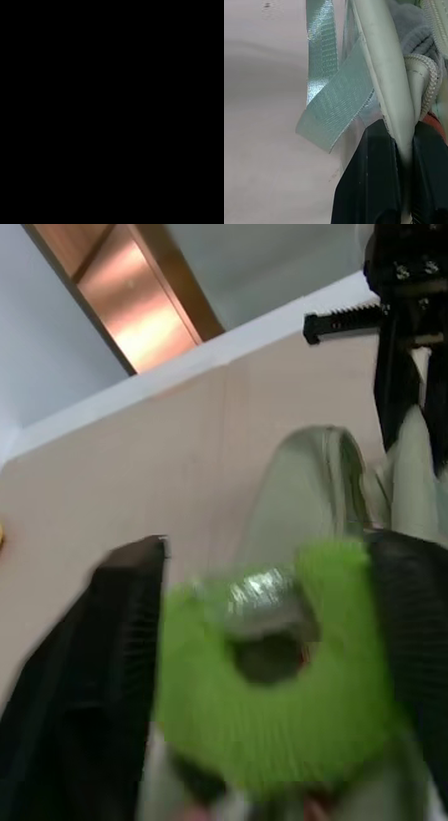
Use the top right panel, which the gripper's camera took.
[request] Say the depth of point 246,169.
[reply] 23.5 centimetres
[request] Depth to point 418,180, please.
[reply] 6.6 centimetres
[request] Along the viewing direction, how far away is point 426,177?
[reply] 6.3 centimetres
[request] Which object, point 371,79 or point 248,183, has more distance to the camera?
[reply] point 248,183
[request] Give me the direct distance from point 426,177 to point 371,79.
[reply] 3.7 centimetres
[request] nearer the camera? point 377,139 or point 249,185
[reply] point 377,139
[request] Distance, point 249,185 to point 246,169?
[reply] 1.3 centimetres
